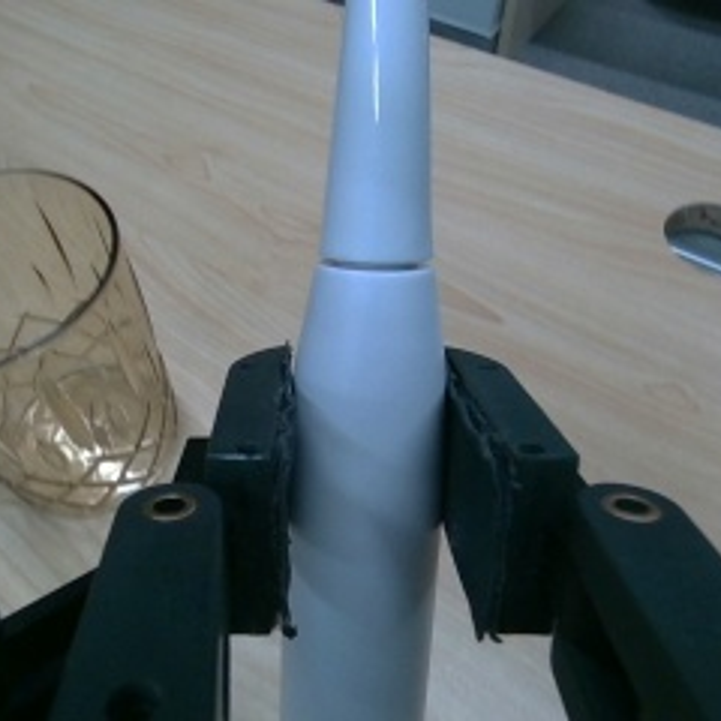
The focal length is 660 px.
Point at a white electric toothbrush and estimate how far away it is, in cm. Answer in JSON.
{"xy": [368, 352], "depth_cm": 8.5}
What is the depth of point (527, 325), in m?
0.284
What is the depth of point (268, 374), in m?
0.094
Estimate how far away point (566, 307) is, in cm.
28.8
